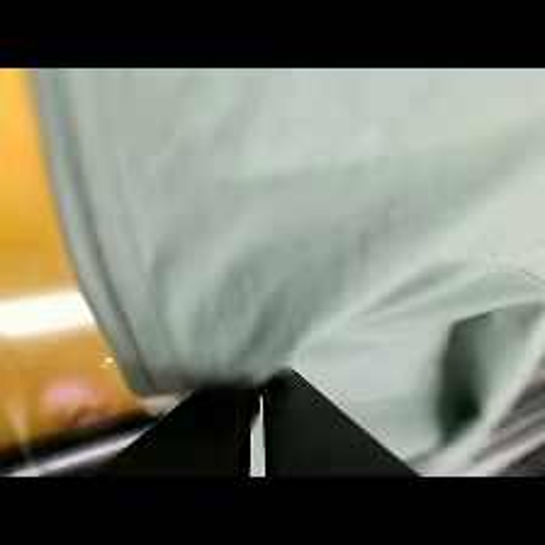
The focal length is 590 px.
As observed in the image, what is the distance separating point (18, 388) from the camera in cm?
18.7

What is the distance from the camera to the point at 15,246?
0.505 feet

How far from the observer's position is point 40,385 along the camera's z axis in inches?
7.54

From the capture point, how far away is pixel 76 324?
0.183 metres

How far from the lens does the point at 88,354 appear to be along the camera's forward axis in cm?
19.4
